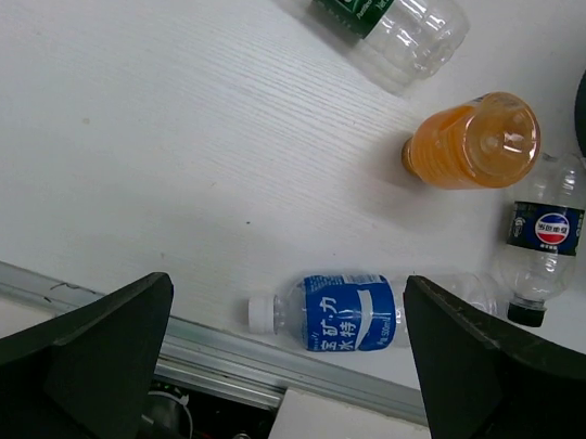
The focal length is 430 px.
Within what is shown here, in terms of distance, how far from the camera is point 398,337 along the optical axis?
0.332 metres

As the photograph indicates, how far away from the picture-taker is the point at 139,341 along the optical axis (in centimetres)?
12.2

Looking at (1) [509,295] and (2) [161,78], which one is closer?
(2) [161,78]

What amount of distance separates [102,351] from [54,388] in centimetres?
2.0

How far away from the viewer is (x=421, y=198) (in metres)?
0.387

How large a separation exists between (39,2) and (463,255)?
0.411m

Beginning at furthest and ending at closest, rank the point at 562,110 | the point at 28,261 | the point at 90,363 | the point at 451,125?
the point at 562,110
the point at 28,261
the point at 451,125
the point at 90,363

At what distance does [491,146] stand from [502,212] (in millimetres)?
155

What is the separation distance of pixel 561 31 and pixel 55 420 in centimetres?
48.8

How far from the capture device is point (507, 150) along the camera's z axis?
272 millimetres

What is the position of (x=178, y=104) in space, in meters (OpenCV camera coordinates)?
(-0.093, -0.093, 0.349)

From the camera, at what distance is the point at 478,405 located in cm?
8.6

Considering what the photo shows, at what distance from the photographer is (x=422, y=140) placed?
12.29 inches

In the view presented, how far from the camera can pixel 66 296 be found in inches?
13.54

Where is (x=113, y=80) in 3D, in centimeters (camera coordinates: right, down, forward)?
(-14.1, -10.9, 34.0)

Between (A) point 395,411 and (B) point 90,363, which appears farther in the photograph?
(A) point 395,411

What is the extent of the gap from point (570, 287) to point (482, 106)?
0.846ft

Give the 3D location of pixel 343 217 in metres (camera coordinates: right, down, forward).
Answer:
(0.045, -0.002, 0.377)

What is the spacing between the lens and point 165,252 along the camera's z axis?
13.94 inches

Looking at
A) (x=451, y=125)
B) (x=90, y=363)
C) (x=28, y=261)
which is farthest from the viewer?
(x=28, y=261)

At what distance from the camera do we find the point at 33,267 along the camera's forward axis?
1.110 feet

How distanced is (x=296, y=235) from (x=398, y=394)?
7.20 inches

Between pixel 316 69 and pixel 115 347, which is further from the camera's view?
pixel 316 69
